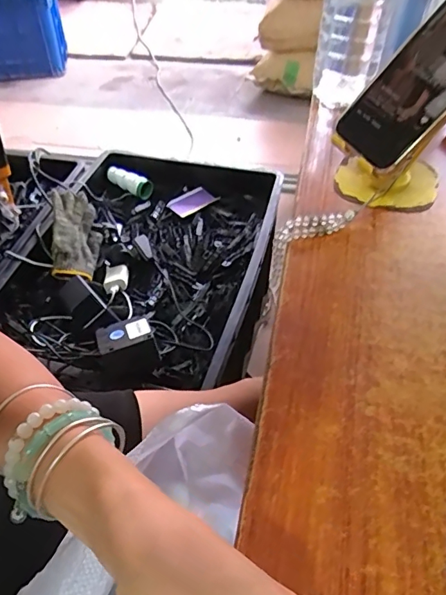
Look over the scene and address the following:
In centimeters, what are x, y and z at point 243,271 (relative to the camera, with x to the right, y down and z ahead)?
(3.5, -4.3, 85.7)

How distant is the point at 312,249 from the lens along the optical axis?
1.308 feet

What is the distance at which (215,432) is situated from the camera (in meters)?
0.36

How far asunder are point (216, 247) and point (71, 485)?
745 millimetres

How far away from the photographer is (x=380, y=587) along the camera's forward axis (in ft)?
0.72

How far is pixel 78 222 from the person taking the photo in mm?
900

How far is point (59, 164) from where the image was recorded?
104.9cm

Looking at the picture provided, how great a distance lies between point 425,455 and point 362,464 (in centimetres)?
3.8

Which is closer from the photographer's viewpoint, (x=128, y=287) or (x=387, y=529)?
(x=387, y=529)

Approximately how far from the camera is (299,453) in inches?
10.63

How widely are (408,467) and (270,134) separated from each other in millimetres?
1601

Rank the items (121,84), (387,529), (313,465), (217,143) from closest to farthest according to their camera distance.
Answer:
(387,529) < (313,465) < (217,143) < (121,84)

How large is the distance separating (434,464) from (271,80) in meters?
1.94

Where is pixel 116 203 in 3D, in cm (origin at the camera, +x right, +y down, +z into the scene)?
(-22.8, -19.5, 102.2)

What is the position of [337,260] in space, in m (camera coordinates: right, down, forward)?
(0.090, -0.027, 0.387)

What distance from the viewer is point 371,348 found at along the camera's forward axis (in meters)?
0.33

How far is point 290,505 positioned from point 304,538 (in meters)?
0.02

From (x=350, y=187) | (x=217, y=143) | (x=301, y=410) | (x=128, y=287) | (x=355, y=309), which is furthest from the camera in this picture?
(x=217, y=143)

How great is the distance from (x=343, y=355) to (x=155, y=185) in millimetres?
837

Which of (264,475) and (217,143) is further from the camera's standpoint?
(217,143)

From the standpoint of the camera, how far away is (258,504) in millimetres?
251

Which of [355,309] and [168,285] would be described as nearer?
[355,309]

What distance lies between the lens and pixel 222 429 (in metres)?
0.36
